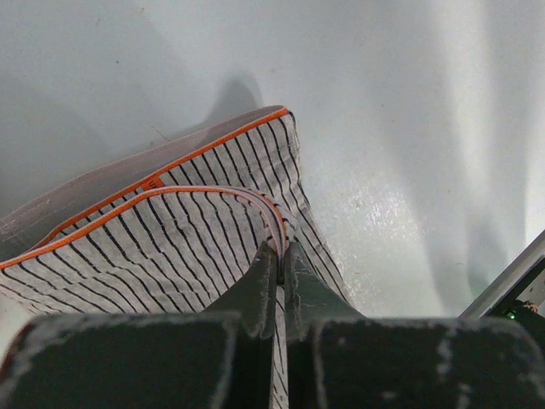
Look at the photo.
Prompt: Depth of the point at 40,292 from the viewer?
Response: About 171mm

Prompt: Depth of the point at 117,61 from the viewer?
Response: About 165mm

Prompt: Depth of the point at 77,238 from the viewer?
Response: About 164mm

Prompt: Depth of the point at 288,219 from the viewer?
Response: About 234mm

